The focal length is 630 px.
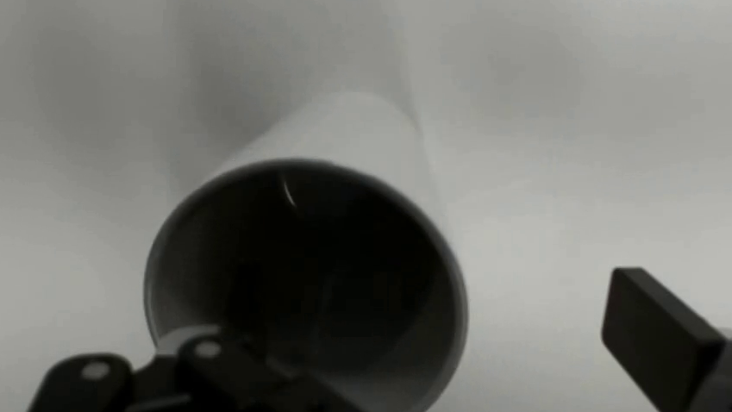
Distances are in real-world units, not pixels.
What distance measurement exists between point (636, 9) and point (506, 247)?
0.111 m

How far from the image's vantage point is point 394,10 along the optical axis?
26.0 cm

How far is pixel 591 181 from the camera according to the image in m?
0.282

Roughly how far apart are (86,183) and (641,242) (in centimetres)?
25.7

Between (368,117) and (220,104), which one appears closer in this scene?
(368,117)

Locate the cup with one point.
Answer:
[362,128]

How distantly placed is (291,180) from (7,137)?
0.450 ft

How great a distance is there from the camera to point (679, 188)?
0.923 feet

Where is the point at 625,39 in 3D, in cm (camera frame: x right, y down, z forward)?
(10.2, -6.6, 26.0)

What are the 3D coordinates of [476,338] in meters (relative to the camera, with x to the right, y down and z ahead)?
(0.054, 0.065, 0.314)

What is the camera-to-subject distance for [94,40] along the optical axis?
0.881 feet

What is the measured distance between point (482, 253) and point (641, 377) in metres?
0.151

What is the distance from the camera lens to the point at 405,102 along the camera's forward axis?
0.273 metres

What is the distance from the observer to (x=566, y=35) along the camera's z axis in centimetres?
26.0

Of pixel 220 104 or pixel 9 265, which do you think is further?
pixel 9 265

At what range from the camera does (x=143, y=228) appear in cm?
30.1

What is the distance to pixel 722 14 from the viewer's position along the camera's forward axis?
255 millimetres
